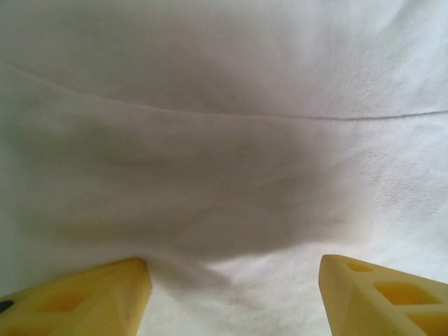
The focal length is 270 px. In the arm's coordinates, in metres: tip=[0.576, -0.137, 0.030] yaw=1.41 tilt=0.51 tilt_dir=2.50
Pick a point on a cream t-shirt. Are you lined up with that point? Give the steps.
Cream t-shirt: at (224, 105)
Where the gripper would land: (226, 261)
Offset right in the image: about 0.000 m
Offset up in the image: about 0.058 m
Image right, in the arm's axes = (cos(yaw), sin(yaw)) = (cos(1.41), sin(1.41)) = (0.160, 0.987)
Image up, in the arm's axes = (-sin(yaw), cos(yaw)) = (-0.987, 0.160)
Move = offset right * image right + offset up * image up = 0.000 * (0.160, 0.987) + 0.058 * (-0.987, 0.160) = (-0.057, 0.009) m
New position = tip + move = (0.576, -0.137) + (-0.057, 0.009) = (0.519, -0.128) m
Length of the move = sqrt((-0.057)^2 + 0.009^2) = 0.058 m
Lined up (within 0.02 m)? 0.058 >= 0.02, so no
